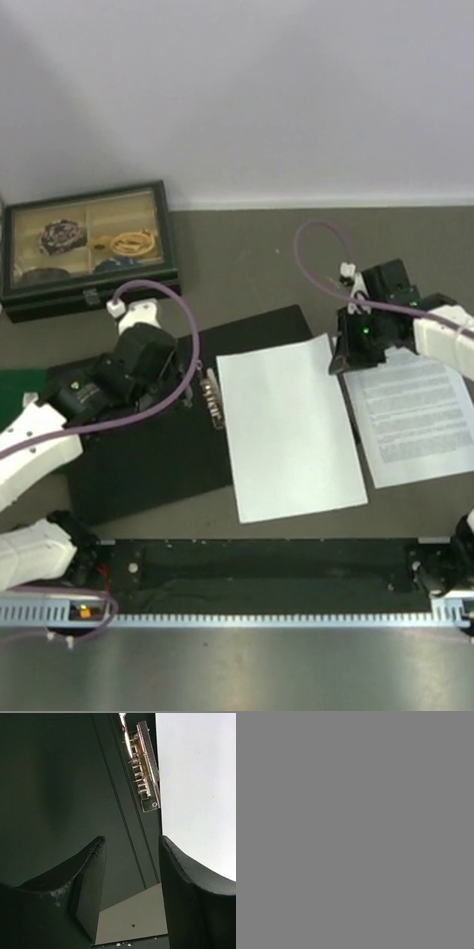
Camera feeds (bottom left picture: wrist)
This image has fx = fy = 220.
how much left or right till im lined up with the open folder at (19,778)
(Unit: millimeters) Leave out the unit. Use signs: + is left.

124

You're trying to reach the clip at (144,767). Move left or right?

right

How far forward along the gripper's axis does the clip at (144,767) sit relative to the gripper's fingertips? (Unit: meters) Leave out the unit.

0.134

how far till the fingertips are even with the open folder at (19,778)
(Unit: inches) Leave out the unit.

4.1

